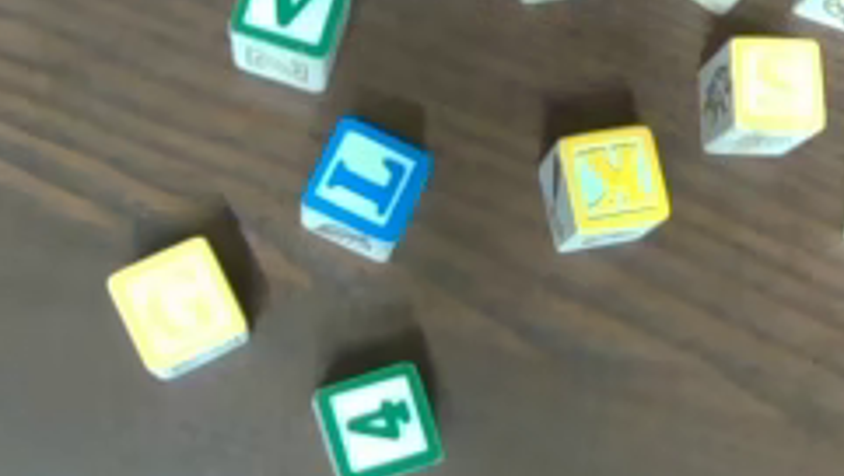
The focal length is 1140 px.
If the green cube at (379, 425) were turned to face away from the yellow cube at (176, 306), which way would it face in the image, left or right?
right
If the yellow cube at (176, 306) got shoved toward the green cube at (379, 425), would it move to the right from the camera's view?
yes
